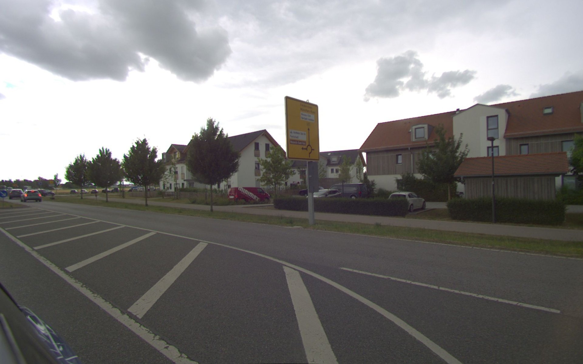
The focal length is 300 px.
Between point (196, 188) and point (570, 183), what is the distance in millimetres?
46411

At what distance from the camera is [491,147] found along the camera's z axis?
29216 mm

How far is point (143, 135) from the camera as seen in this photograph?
3144 cm

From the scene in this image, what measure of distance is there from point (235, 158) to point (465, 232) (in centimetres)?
1591

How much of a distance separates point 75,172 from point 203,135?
35.2 meters

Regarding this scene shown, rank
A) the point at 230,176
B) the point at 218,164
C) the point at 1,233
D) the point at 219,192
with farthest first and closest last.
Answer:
1. the point at 219,192
2. the point at 230,176
3. the point at 218,164
4. the point at 1,233

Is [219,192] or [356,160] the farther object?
[356,160]

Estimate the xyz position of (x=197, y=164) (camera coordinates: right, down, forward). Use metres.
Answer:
(-6.52, -1.13, 22.01)

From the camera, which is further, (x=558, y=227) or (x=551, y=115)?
(x=551, y=115)

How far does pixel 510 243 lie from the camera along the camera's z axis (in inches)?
366

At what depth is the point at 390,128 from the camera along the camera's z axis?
39.4 metres

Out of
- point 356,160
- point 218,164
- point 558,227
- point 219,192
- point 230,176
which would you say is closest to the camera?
point 558,227

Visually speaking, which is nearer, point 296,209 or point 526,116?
point 296,209

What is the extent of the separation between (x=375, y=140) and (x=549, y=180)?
924 inches

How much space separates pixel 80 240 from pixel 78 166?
46.7 metres

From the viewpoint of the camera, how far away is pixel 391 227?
14.4 m

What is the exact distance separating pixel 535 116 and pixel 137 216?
34434 mm

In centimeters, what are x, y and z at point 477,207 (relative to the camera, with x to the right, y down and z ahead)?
(998, 134, 1589)

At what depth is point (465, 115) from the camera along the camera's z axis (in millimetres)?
30448

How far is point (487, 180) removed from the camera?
17.1 meters

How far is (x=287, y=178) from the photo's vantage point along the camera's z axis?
2784 centimetres

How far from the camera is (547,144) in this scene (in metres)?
26.2

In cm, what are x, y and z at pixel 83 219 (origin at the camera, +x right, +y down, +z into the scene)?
(-1017, 188, 1511)
